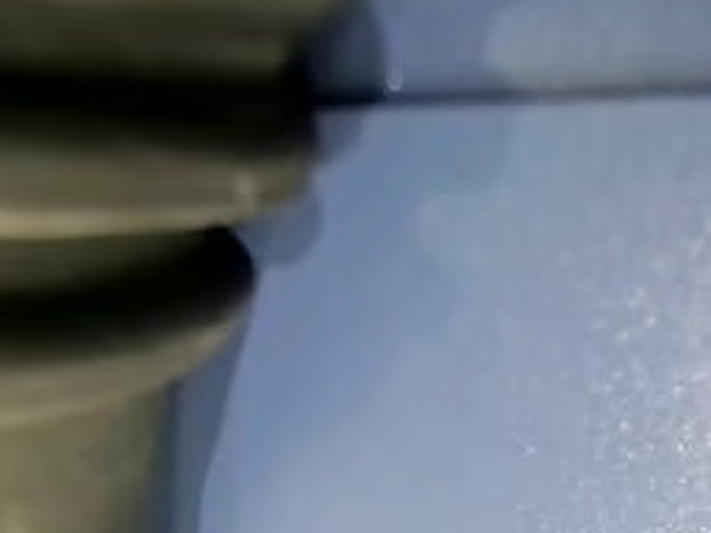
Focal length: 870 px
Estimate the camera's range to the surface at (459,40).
65 millimetres.

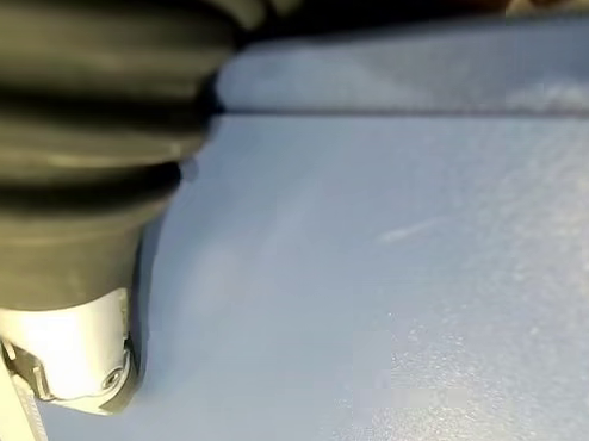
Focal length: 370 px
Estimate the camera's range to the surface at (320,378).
92 millimetres.

